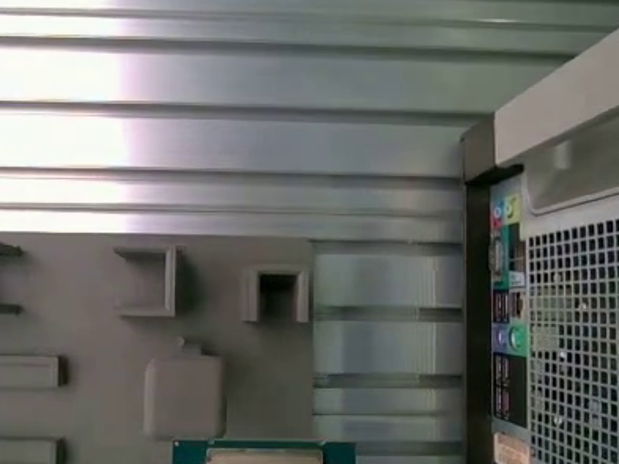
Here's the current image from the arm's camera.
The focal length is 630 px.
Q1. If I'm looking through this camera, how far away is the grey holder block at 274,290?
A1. 14.0 inches.

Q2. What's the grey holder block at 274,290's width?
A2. 1.4 inches.

